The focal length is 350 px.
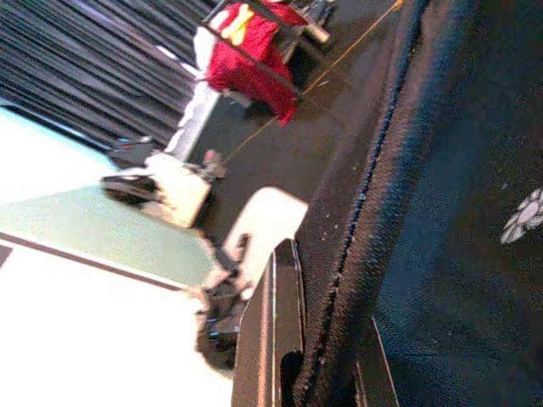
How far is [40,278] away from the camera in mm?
973

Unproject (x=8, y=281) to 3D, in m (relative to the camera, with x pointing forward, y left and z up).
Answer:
(0.893, 0.695, -0.211)

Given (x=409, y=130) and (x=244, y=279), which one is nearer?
(x=409, y=130)

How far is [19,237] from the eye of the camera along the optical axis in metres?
1.123

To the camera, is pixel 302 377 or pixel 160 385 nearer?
pixel 302 377

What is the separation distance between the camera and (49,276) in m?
1.005

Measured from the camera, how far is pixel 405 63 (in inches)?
2.75

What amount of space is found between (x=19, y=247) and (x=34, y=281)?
0.652 feet

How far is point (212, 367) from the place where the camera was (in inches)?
38.48

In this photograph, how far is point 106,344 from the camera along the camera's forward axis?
2.819ft

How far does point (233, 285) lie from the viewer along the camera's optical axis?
112.3 cm

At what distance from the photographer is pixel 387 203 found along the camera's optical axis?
6.2 centimetres

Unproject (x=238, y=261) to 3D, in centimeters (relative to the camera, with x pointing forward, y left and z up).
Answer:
(121.4, 12.3, -21.3)

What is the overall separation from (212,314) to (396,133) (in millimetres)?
1047

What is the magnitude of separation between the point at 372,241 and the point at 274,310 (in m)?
0.026

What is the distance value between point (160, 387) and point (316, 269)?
90.1 cm

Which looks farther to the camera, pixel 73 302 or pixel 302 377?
pixel 73 302

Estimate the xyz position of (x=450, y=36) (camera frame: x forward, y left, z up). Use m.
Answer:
(0.067, -0.035, 0.033)

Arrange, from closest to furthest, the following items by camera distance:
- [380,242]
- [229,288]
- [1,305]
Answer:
[380,242] < [1,305] < [229,288]

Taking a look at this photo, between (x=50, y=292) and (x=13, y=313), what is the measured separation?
13.6 centimetres

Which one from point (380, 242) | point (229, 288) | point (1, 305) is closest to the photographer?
point (380, 242)

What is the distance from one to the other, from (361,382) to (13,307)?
101.2 cm

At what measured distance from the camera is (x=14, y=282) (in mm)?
903
